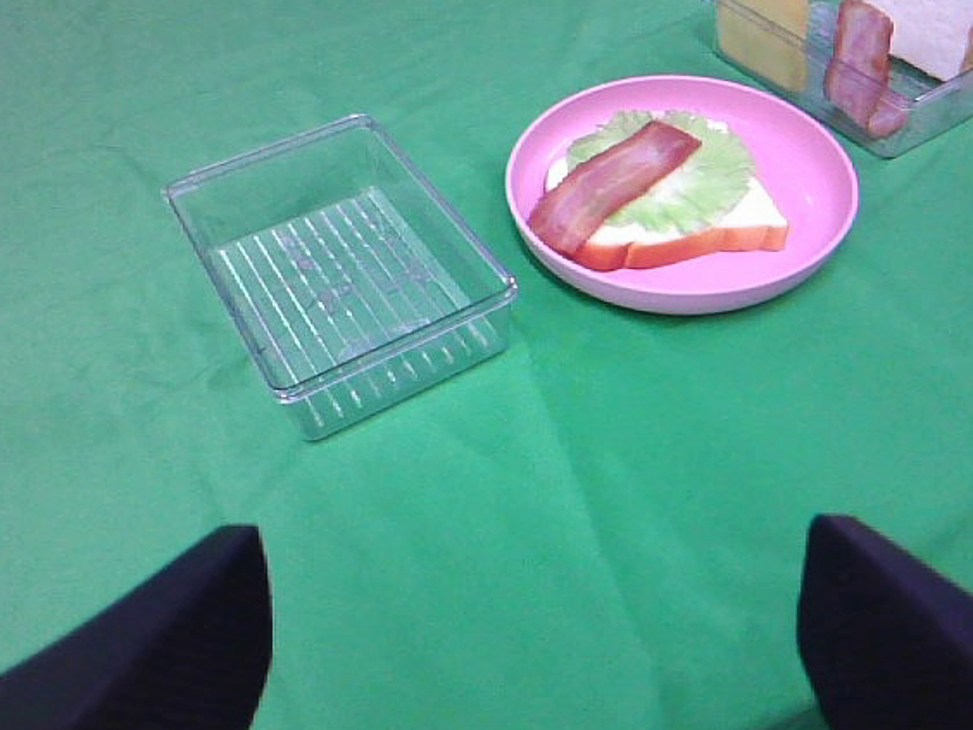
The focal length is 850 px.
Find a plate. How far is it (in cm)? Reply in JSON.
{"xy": [804, 168], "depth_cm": 54.6}
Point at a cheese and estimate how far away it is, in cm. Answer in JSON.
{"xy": [770, 52], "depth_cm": 61.2}
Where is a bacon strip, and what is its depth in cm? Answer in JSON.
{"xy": [628, 168], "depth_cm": 52.5}
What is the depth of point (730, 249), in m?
0.510
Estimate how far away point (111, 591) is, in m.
0.389
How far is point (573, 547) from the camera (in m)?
0.394
